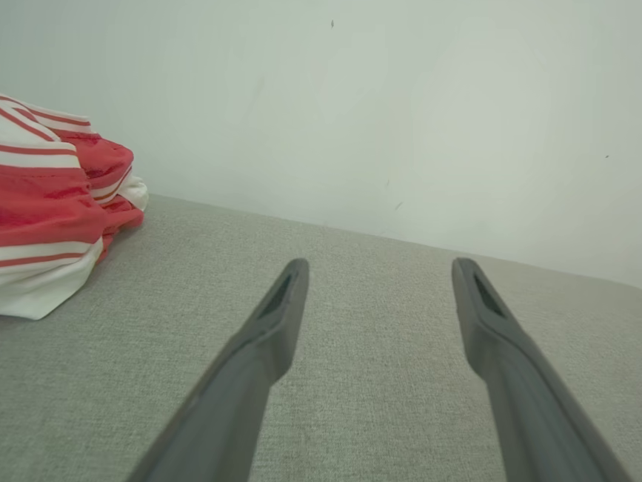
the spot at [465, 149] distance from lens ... 60.2 cm
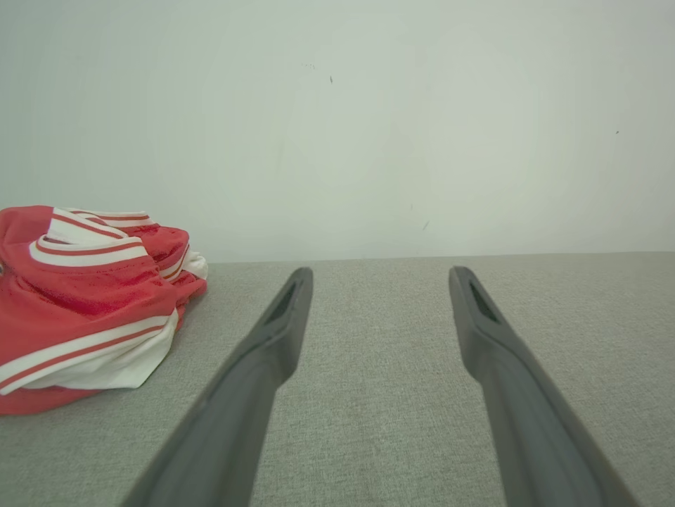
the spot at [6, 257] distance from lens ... 25.9 cm
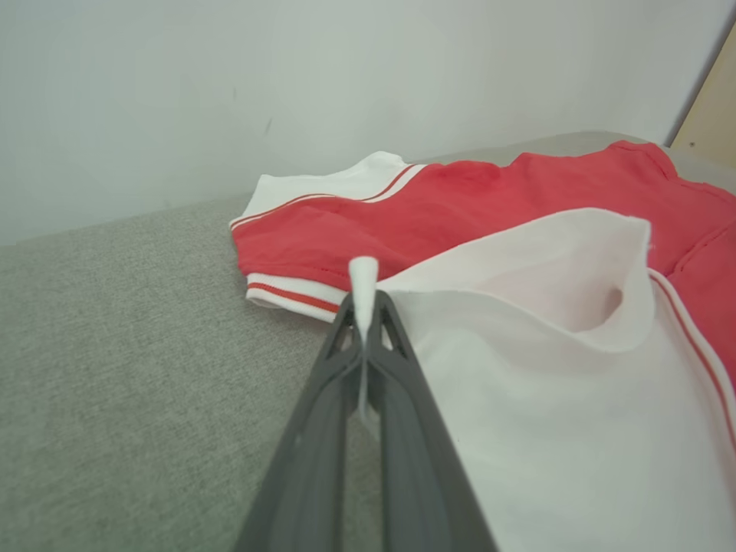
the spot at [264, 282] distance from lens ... 15.7 cm
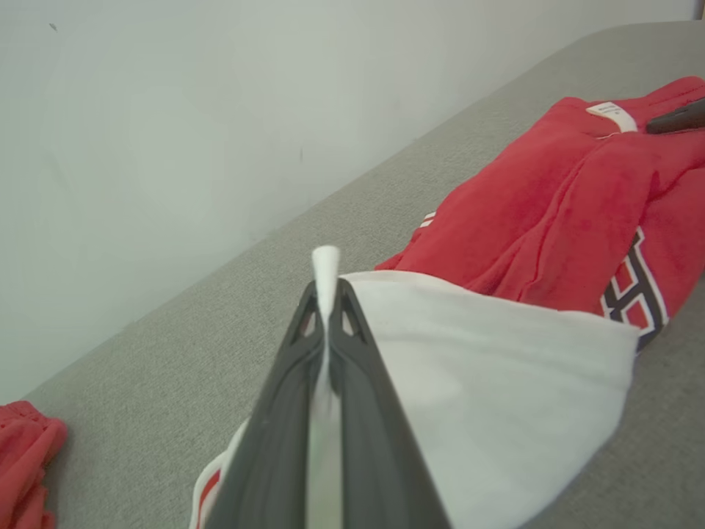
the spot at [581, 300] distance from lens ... 16.6 cm
